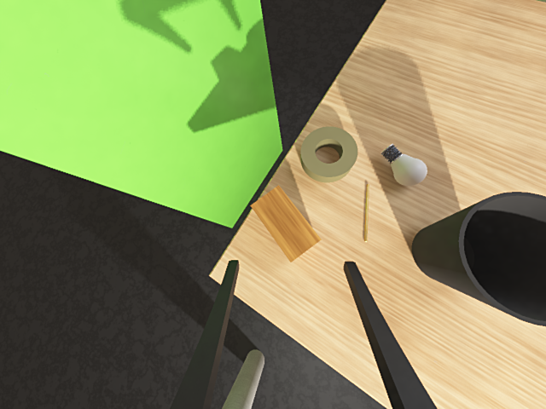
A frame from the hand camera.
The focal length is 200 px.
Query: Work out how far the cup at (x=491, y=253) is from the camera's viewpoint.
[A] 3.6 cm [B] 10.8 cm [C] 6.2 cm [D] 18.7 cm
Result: D
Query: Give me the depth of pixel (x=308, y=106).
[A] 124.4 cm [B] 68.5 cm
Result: A
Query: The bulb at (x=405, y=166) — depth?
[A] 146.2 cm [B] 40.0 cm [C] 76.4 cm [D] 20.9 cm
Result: D
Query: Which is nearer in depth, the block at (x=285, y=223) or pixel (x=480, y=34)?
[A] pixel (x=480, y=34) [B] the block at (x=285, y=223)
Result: B
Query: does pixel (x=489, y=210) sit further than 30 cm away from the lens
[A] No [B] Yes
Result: A
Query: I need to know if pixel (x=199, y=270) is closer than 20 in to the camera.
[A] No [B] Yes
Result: A
